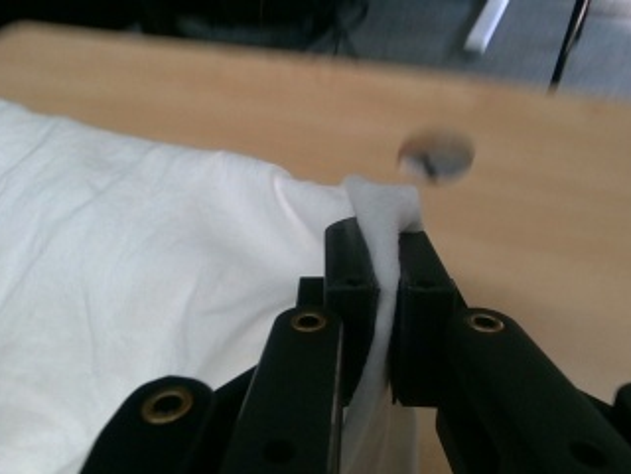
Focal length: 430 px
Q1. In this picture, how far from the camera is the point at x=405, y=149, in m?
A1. Around 0.29m.

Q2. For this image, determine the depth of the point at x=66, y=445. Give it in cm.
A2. Around 17cm.

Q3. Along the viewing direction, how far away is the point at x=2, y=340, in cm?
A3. Around 19cm.

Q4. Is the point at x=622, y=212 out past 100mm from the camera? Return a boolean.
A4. True

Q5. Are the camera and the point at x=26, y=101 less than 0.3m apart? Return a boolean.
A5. False

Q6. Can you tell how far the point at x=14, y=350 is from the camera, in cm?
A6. Around 19cm.

